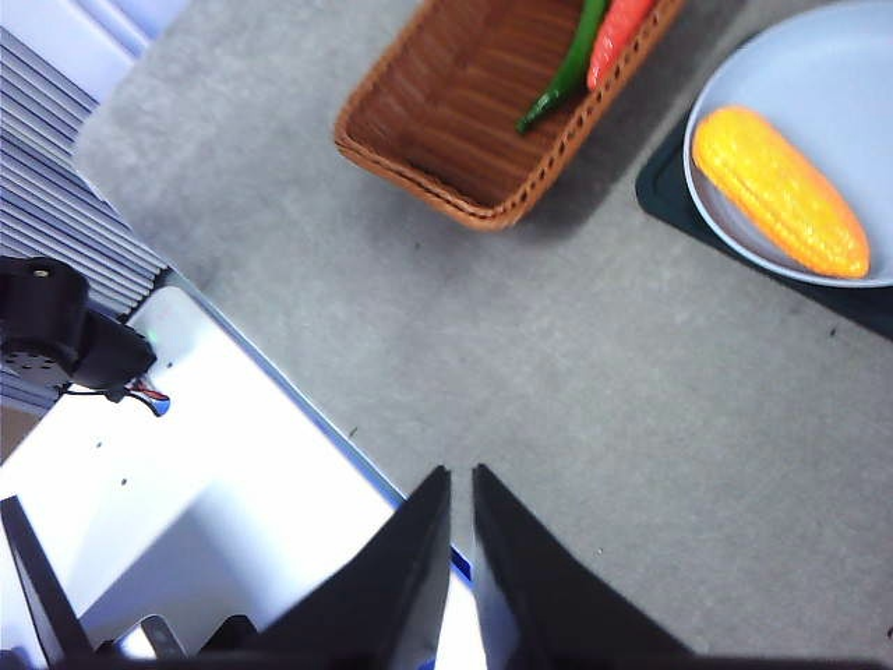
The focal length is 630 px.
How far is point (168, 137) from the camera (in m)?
0.686
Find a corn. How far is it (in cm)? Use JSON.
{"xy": [782, 191], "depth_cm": 37.4}
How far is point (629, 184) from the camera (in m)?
0.466
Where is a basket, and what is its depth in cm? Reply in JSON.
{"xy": [447, 126], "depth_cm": 53.8}
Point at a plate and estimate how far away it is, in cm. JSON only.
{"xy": [823, 56], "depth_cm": 42.9}
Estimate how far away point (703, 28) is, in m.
0.487
